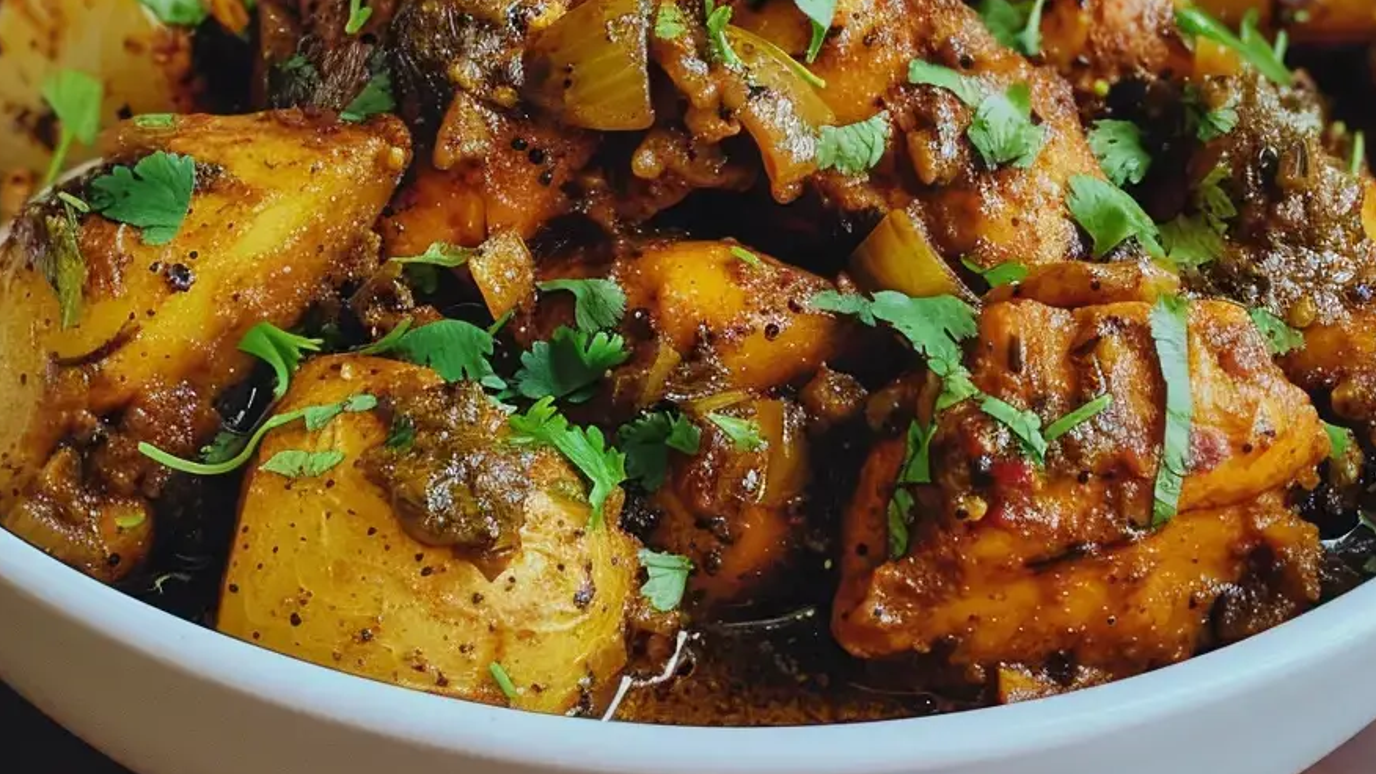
(1) The fresh cilantro leaf at column 1177, row 402 — real length?
Solution: 1.0 in
(2) How far is the chopped coriander garnish at column 247, row 445 from me, looking through this camera?
Solution: 13.5 in
(3) I'd like to know the width of the chicken piece at column 1089, row 501.
Solution: 1.8 in
(4) The length of the chopped coriander garnish at column 247, row 445 is what?
Solution: 1.1 in
(5) I want to know how far the potato chunk at column 139, row 325 is from the camera.
Solution: 13.5 in
